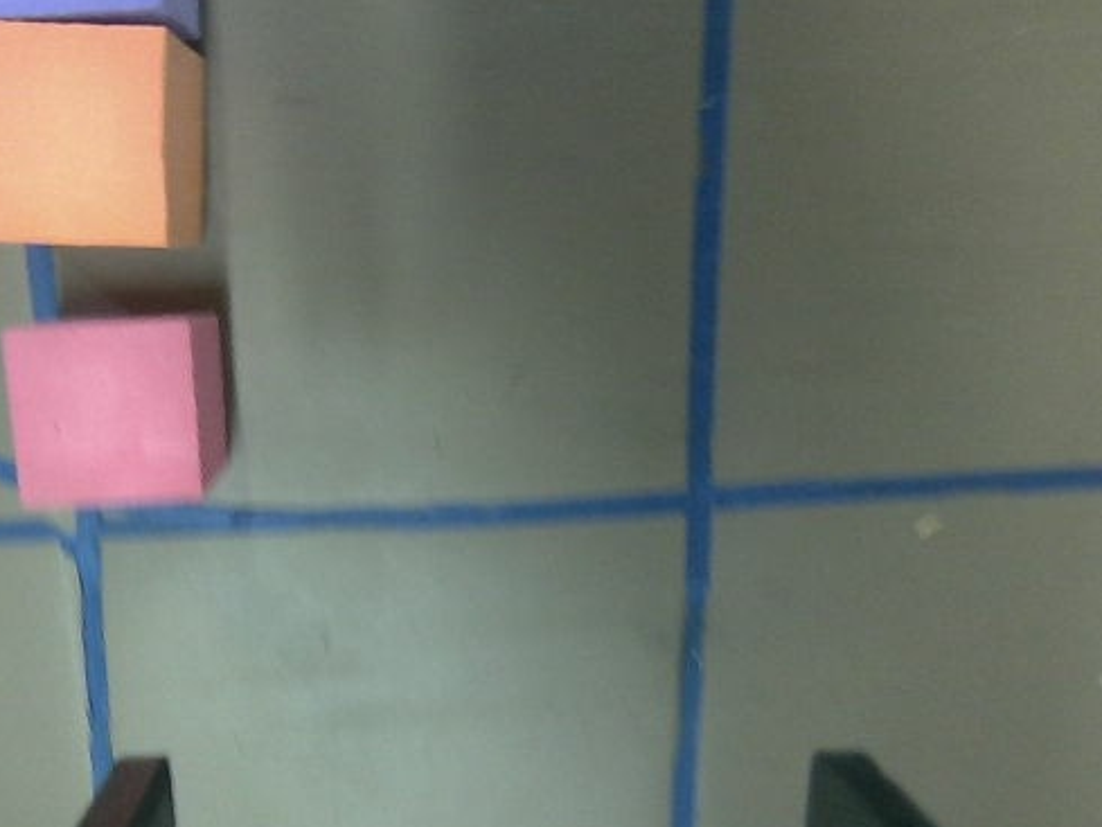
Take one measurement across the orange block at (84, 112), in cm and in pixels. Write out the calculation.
Real span ~ 6.8 cm
Edges: (84, 25), (84, 244)
Span in the image = 244 - 25 = 219 px
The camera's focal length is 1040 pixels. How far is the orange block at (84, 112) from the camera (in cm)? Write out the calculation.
Distance = focal length * real span / span in the image = 1040 * 6.8 / 219 = 32.3 cm
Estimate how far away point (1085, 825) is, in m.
0.474
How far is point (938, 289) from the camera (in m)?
0.415
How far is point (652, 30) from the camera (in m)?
0.387
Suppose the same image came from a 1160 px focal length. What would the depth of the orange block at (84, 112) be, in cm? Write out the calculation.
Distance = focal length * real span / span in the image = 1160 * 6.8 / 219 = 36.0 cm
